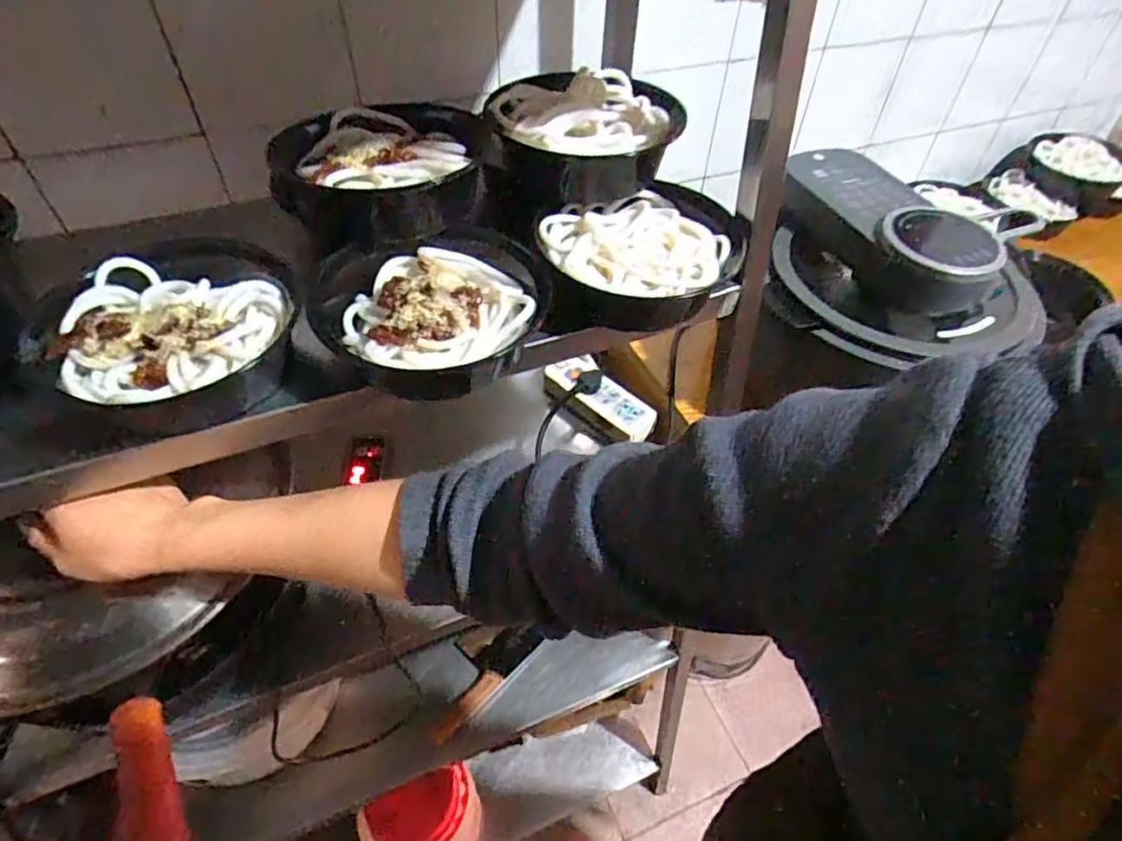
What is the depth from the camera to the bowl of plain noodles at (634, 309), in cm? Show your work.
Opposite edges: (533, 234), (750, 234)
Physical size across the view ≈ 17.7 cm
Apparent size = 750 - 533 = 217 px
Focal length ≈ 620 px
Depth = focal length * physical size / apparent size = 620 * 17.7 / 217 = 50.6 cm
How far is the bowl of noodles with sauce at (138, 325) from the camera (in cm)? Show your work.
Opposite edges: (21, 335), (290, 335)
Physical size across the view ≈ 19.0 cm
Apparent size = 290 - 21 = 269 px
Depth = focal length * physical size / apparent size = 620 * 19.0 / 269 = 43.8 cm
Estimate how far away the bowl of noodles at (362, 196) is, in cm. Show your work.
Opposite edges: (269, 191), (481, 155)
Physical size across the view ≈ 17.4 cm
Apparent size = sqrt((481 - 269)^2 + (191 - 155)^2) = 215 px
Depth = focal length * physical size / apparent size = 620 * 17.4 / 215 = 50.2 cm
